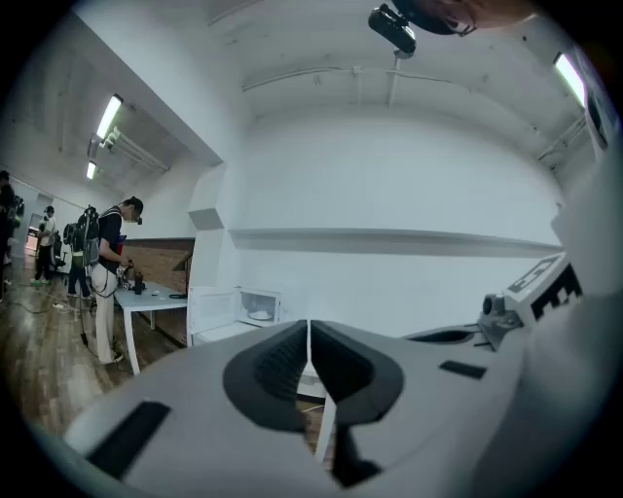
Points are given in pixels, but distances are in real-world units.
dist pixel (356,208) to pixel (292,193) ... 20.9 inches.
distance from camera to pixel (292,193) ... 45.6 inches.
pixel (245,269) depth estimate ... 50.6 inches.
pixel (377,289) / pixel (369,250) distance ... 12.0 inches.
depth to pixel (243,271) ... 50.6 inches.
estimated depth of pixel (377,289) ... 40.6 inches.
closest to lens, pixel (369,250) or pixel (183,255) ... Pixel (369,250).
